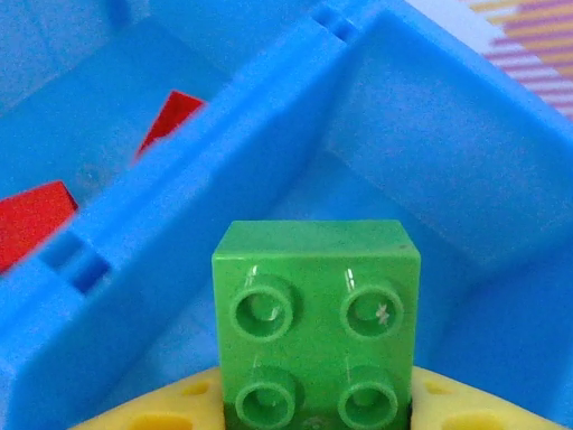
depth of the blue tray at (168,226)
Answer in a sentence. -> The estimated depth of the blue tray at (168,226) from the camera is 5.5 inches.
How far does pixel (386,410) sit from the blue tray at (168,226)? Answer in a sentence. -> Taking depth into account, the blue tray at (168,226) and pixel (386,410) are 3.6 inches apart.
Which one is farther, camera-wise: pixel (269,8) or pixel (99,66)? Answer in a sentence. -> Between pixel (99,66) and pixel (269,8), the one that lies farther from the camera is pixel (99,66).
For this image, determine the depth of pixel (391,384). Answer in a sentence. -> The camera is separated from pixel (391,384) by 2.7 inches.
From this vantage point, how far off is pixel (386,410)? Answer in a sentence. -> In this image, the depth of pixel (386,410) is roughly 2.7 inches.
What distance separates pixel (512,183) from the camera? Answer in a sentence. -> Pixel (512,183) appears at a camera distance of 8.2 inches.
Pixel (99,66) to pixel (269,8), how far? Answer in a sentence. -> Taking depth into account, pixel (99,66) and pixel (269,8) are 4.8 inches apart.
How far does pixel (151,239) lie from the point of view of this shot? Answer in a sentence. -> Pixel (151,239) has a depth from the camera of 5.3 inches.
